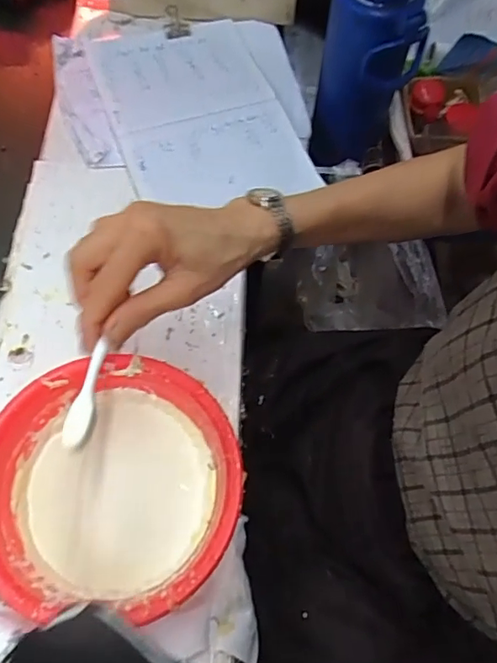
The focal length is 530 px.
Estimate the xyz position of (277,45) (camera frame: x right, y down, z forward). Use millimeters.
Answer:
(39, -380, 686)

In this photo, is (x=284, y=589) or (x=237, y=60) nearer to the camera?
(x=284, y=589)

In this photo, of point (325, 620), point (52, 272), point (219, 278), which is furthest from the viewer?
point (52, 272)

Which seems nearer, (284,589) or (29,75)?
(284,589)

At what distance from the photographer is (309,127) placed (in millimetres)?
664

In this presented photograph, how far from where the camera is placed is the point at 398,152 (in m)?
0.702

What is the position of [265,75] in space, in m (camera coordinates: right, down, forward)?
(0.022, -0.335, 0.675)

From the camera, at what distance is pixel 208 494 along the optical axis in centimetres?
43.5

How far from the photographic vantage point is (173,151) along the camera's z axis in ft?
1.978

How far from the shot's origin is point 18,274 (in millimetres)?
526

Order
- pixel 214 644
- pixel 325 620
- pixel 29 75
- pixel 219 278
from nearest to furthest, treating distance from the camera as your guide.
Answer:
pixel 219 278
pixel 214 644
pixel 325 620
pixel 29 75

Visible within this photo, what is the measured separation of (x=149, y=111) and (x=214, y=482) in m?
0.437

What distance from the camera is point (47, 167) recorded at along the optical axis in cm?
58.0

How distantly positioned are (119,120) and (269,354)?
1.075ft

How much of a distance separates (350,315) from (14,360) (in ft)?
1.438

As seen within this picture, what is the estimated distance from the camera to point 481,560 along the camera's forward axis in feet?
0.983

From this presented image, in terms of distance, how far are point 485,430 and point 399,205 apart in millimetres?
204

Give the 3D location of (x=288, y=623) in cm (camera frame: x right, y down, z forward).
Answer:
(3.6, 26.7, 49.2)

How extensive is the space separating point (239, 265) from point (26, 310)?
0.263 m

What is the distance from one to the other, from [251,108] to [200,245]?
36.6 cm

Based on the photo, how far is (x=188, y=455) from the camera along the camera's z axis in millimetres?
461

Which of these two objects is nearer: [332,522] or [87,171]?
[332,522]

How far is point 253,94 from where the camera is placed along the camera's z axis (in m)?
0.646
